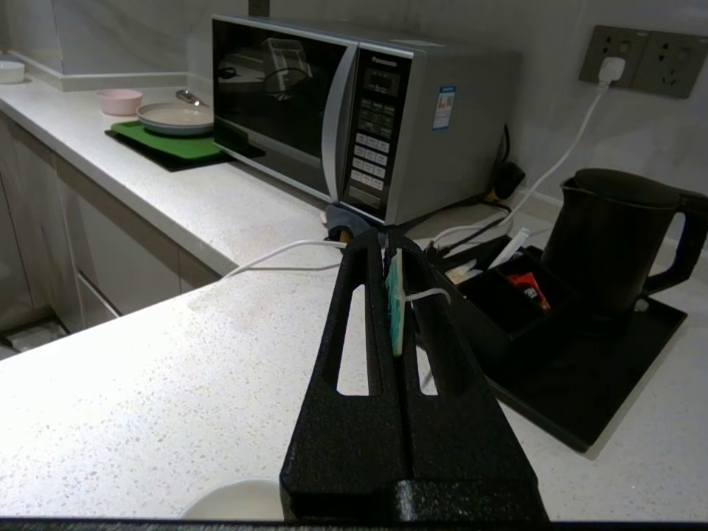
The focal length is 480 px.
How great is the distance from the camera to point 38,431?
0.40 meters

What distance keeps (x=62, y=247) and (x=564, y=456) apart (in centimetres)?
139.2

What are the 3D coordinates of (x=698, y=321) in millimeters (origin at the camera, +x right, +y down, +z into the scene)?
(490, 80, 694)

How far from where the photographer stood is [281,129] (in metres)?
0.86

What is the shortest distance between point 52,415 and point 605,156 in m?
0.90

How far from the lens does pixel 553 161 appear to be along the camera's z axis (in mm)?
919

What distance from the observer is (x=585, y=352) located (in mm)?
585

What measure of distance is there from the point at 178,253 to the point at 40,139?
26.34 inches

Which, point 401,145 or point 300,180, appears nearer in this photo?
point 401,145

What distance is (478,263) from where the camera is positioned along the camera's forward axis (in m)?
0.60

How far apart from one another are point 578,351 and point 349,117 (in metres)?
0.46

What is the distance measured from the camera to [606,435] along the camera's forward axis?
0.48 metres

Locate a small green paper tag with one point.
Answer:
(395,310)

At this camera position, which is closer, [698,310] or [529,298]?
[529,298]

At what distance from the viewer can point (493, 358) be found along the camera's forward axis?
514 millimetres

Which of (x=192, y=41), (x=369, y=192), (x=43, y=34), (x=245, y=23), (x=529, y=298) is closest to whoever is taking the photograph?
(x=529, y=298)

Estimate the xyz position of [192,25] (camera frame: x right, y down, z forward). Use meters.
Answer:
(-0.521, -0.774, 1.541)

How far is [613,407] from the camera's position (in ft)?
1.64
